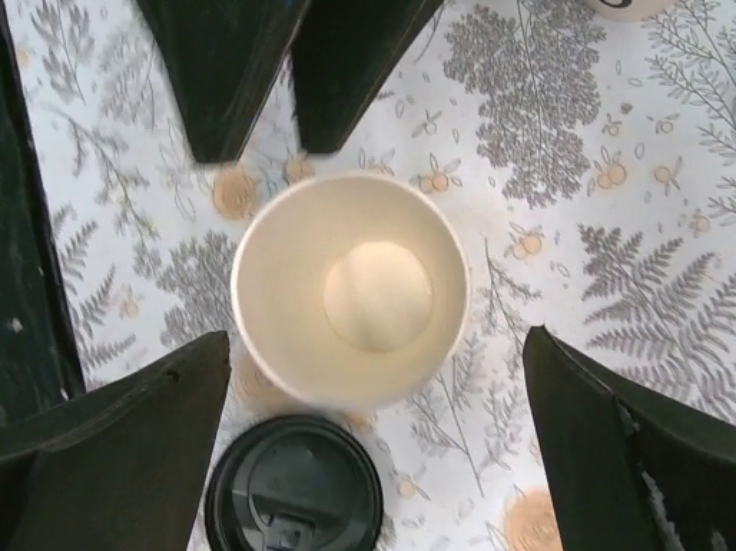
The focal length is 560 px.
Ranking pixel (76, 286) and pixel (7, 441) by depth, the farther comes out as pixel (76, 286).
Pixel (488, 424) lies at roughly 30.3 centimeters from the camera.
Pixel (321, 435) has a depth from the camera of 30.6 centimeters.
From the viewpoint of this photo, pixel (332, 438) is 30.6 centimeters away.
